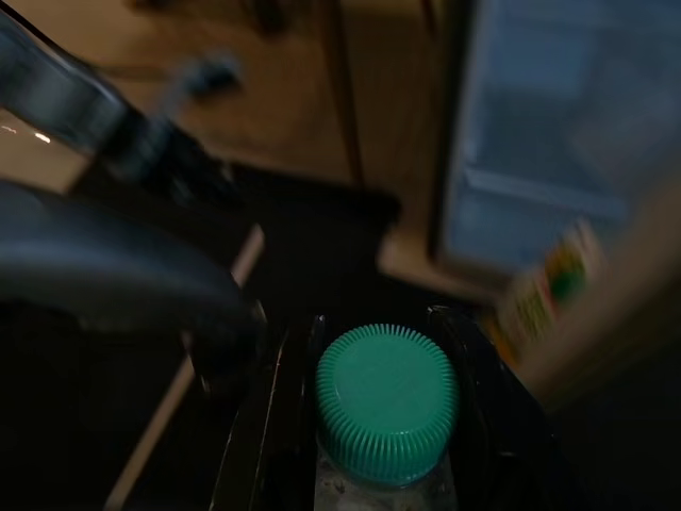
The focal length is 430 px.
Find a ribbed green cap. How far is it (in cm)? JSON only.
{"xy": [386, 380], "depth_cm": 7.8}
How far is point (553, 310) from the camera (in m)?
0.334
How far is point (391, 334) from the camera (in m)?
0.085
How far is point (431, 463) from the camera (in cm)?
7.3
